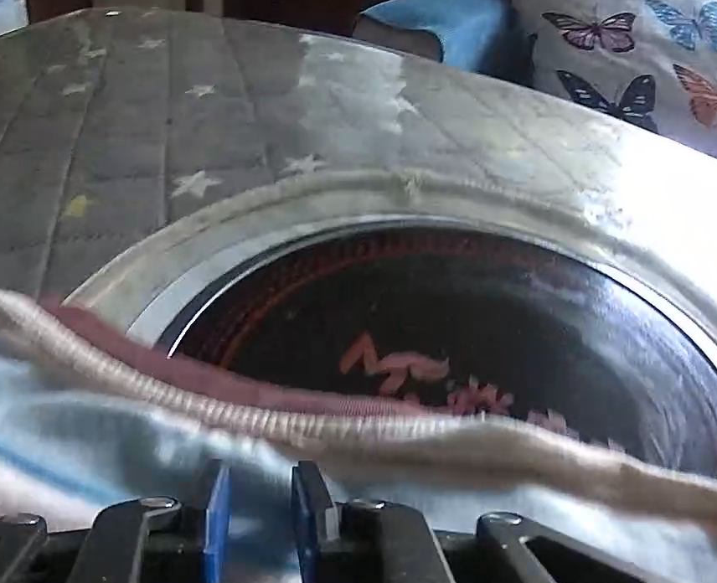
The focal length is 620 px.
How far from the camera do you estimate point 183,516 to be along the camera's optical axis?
0.093m

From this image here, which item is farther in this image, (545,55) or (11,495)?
(545,55)

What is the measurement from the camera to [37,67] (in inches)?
17.67

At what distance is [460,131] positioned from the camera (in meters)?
0.383

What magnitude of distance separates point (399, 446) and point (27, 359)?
11.1cm

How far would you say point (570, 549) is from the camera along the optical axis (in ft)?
0.261

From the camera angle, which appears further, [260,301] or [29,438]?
[260,301]

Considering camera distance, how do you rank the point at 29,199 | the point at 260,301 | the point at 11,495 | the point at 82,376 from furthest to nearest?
the point at 29,199
the point at 260,301
the point at 82,376
the point at 11,495

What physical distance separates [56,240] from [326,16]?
2195mm

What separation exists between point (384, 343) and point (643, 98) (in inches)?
48.83

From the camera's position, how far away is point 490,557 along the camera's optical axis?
82 millimetres

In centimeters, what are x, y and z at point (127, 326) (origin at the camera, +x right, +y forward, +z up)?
(-8.4, 21.7, -1.2)

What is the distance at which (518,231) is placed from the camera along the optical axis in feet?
0.970

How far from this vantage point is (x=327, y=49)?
1.641 feet

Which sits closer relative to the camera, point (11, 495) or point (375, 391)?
point (11, 495)

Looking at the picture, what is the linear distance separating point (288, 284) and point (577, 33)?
1.293m

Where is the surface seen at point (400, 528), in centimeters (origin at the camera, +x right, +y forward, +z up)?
(0.7, 8.7, -3.4)

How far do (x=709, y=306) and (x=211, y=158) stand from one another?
26.5 cm

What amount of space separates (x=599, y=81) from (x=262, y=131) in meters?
1.121

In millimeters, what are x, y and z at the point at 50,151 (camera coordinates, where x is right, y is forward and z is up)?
(-174, 321, 84)

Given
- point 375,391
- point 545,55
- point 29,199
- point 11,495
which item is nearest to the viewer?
point 11,495

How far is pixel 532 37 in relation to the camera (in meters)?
1.339

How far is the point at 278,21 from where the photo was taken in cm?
232.3
